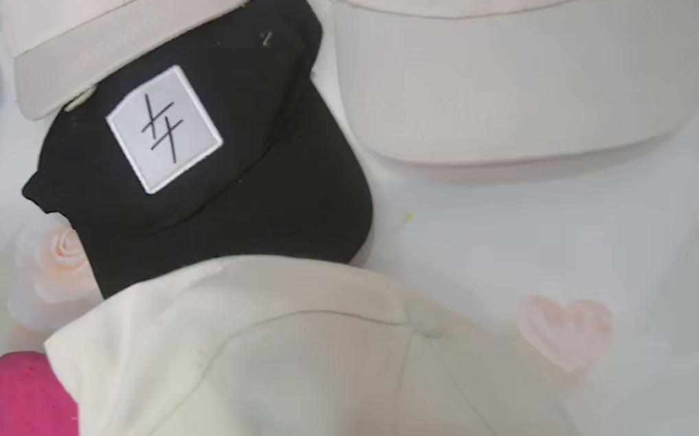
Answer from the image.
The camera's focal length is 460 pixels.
Is the gap between the camera and pixel (109,132) smaller than 33 cm?
Answer:
Yes.
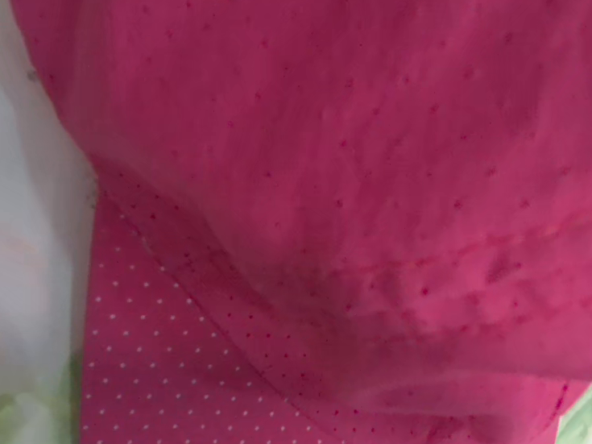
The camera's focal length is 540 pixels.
Is the gap between the camera and pixel (9,271) smaller than 20 cm?
Answer:
Yes.
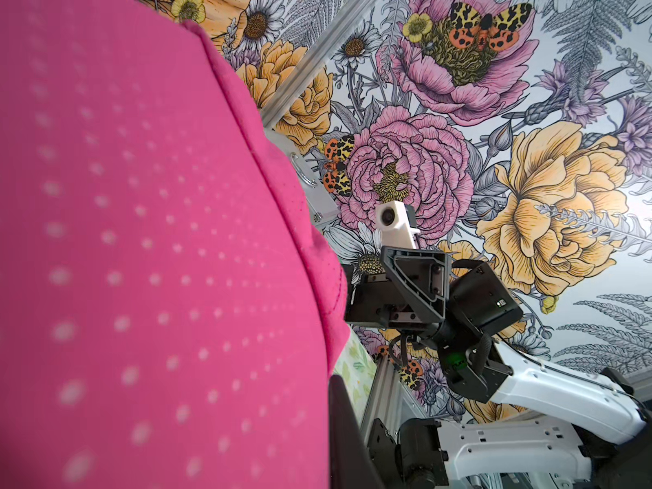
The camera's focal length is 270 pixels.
Is the gap between the camera and pixel (515,33) smaller than 20 cm?
Answer:
No.
